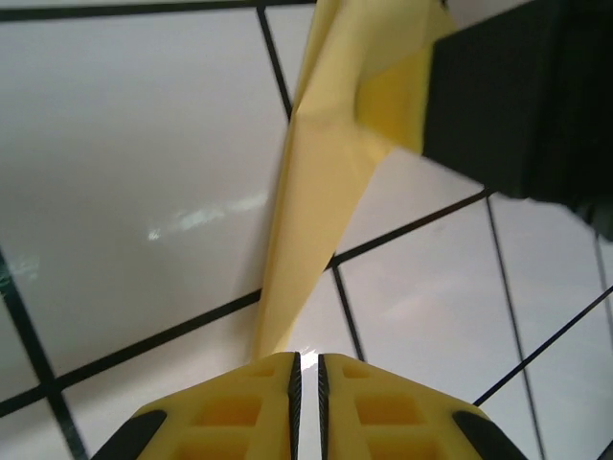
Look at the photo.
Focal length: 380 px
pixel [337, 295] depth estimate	6.0 inches.
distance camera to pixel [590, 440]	9.7 inches.
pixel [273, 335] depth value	5.4 inches.
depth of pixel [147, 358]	4.7 inches.
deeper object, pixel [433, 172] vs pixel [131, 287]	Pixel [433, 172].
